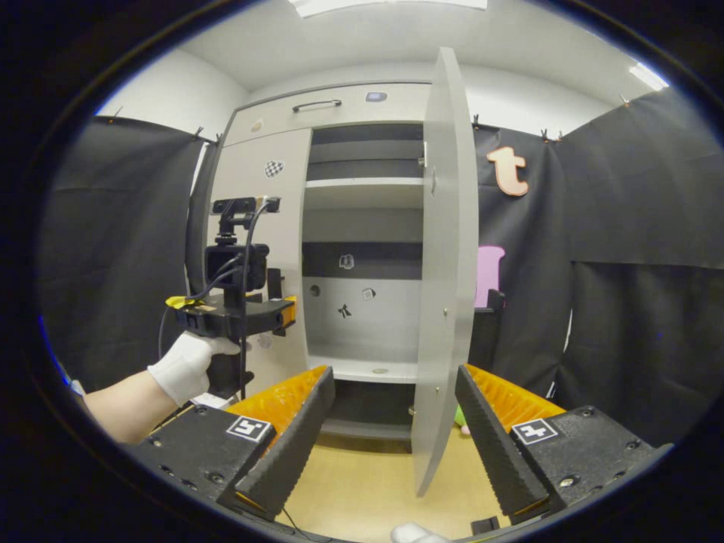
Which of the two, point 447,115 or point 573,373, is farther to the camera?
point 573,373

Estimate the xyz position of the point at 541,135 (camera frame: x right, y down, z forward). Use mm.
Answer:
(933, -871, 837)

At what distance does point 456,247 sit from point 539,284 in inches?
38.83

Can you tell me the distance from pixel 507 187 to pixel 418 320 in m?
0.772

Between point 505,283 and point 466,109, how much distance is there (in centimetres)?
93.7

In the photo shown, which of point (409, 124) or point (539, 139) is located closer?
point (409, 124)

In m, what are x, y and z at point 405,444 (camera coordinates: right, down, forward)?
(0.113, 0.625, 0.572)

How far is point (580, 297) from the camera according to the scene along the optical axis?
2.477 ft

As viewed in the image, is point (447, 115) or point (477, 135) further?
point (477, 135)

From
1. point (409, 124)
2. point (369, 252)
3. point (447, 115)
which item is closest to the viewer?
point (447, 115)

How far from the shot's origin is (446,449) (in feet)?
1.696

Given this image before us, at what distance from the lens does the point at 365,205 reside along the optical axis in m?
0.642

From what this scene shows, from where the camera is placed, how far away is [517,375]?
0.915 meters

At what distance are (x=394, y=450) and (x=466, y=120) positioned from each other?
0.878m

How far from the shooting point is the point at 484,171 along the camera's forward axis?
897 millimetres

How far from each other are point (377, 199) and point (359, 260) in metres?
0.287

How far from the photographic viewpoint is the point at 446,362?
0.204m

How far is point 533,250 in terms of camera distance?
86.6 cm

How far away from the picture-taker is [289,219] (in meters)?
0.453

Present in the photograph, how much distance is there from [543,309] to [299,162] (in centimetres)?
114.0

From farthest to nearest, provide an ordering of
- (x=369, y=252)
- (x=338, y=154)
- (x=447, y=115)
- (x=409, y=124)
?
(x=369, y=252) > (x=338, y=154) > (x=409, y=124) > (x=447, y=115)

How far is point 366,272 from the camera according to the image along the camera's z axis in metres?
0.802

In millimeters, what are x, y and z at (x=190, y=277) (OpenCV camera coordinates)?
(-856, 24, 974)
